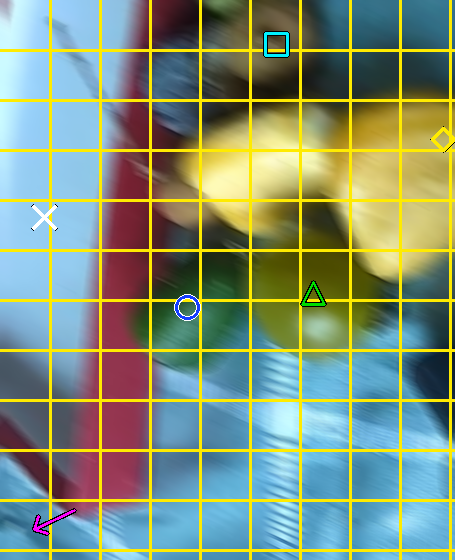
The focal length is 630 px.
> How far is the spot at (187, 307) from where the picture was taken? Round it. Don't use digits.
eight inches
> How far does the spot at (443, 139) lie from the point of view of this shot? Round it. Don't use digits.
five inches
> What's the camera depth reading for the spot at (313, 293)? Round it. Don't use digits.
six inches
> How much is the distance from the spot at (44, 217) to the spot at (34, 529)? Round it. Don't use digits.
seven inches
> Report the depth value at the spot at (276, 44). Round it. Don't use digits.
seven inches
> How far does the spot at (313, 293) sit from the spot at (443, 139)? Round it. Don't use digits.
two inches
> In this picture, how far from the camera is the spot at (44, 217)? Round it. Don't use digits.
thirteen inches
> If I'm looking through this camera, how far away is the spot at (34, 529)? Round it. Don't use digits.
fourteen inches
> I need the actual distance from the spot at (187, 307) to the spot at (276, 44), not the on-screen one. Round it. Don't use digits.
three inches
